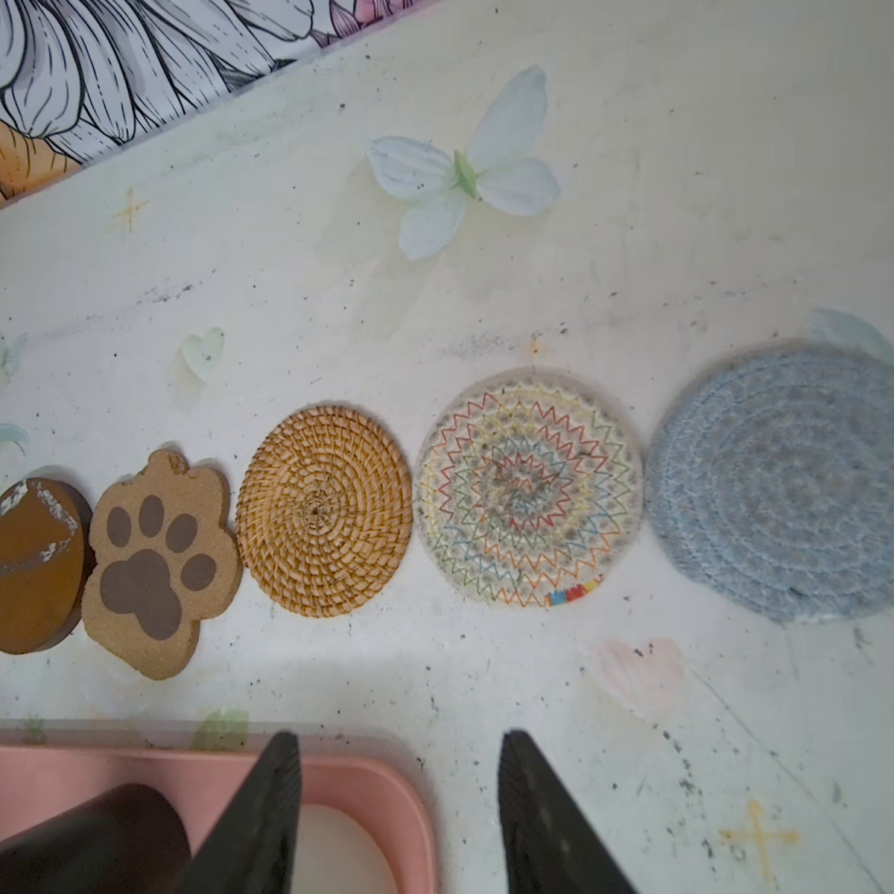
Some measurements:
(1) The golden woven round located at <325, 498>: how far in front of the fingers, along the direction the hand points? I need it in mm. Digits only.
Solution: 175
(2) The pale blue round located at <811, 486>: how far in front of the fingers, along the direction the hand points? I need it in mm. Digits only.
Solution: 111
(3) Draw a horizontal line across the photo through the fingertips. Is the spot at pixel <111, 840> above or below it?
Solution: below
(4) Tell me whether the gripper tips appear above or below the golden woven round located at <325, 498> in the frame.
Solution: below
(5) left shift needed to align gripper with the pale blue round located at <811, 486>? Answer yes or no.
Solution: no
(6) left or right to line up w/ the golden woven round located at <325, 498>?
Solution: left
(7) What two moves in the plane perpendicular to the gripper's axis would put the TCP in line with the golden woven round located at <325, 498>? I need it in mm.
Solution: 36 to the left, 47 down
